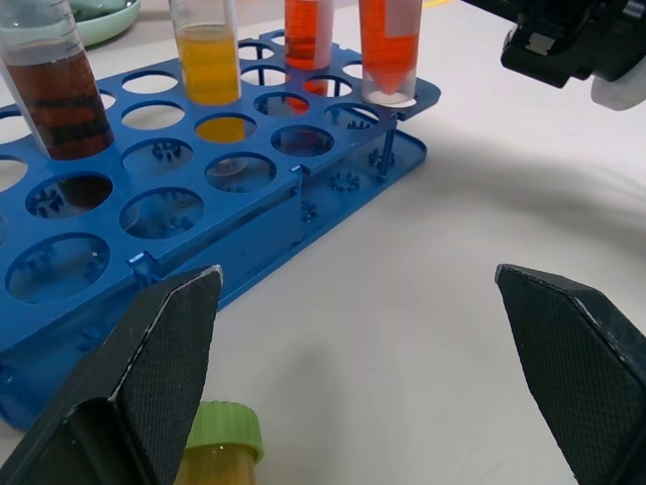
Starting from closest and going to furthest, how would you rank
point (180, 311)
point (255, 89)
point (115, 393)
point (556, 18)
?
point (115, 393) → point (180, 311) → point (556, 18) → point (255, 89)

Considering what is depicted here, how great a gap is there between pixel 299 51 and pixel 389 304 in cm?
15.7

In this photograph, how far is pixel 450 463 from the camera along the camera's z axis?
0.405 feet

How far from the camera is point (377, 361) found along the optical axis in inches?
5.89

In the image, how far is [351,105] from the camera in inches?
8.28

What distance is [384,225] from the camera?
206 mm

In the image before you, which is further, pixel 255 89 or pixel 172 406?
pixel 255 89

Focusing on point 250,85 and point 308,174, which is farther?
point 250,85

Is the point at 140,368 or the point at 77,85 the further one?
the point at 77,85

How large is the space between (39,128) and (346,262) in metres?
0.135

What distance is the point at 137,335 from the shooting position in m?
0.063

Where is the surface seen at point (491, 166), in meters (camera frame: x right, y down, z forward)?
(0.105, -0.048, 0.248)

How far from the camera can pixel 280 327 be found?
0.522ft

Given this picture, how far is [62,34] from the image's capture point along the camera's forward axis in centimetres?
13.7

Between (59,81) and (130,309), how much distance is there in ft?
0.381

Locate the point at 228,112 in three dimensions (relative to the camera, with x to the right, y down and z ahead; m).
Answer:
(-0.046, -0.064, 0.196)

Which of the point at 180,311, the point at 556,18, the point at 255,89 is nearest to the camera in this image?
the point at 180,311

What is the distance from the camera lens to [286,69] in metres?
0.235

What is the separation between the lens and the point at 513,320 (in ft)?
0.314

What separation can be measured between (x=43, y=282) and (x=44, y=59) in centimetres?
8.6

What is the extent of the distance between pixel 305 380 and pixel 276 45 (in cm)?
21.4

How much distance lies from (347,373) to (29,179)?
140mm

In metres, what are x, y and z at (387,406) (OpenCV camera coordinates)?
(0.022, 0.056, 0.137)
